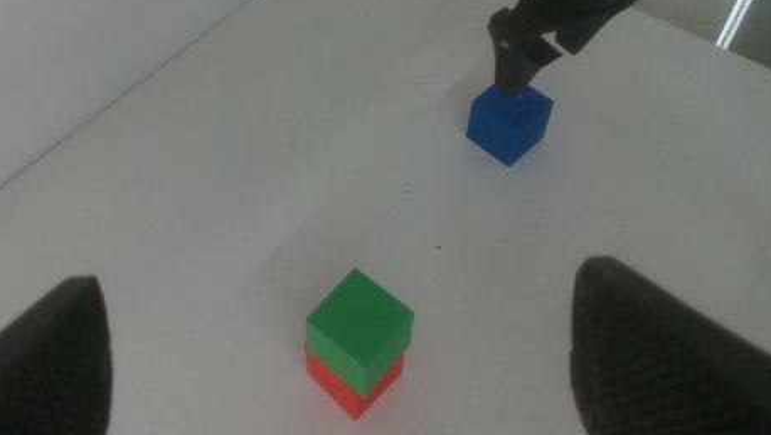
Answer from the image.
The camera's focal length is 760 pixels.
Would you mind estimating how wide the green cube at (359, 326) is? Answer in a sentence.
The green cube at (359, 326) measures 6.1 centimeters across.
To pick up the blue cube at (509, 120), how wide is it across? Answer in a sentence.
Edge to edge, the blue cube at (509, 120) spans 6.6 centimeters.
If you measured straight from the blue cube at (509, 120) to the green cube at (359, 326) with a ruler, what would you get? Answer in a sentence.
The Euclidean distance from the blue cube at (509, 120) to the green cube at (359, 326) measures 26.4 centimeters.
